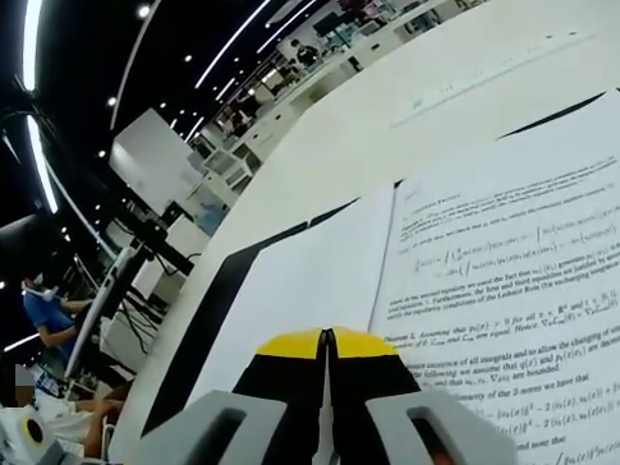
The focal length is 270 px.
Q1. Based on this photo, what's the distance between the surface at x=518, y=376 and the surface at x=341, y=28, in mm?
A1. approx. 5916 millimeters

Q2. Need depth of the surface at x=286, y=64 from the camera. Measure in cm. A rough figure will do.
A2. approx. 474 centimeters

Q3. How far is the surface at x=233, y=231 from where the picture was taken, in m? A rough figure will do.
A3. approx. 0.49 meters

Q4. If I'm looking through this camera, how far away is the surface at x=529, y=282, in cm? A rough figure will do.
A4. approx. 8 centimeters

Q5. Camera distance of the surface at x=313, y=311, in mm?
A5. approx. 175 millimeters

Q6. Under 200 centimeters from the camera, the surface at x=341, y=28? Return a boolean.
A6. false

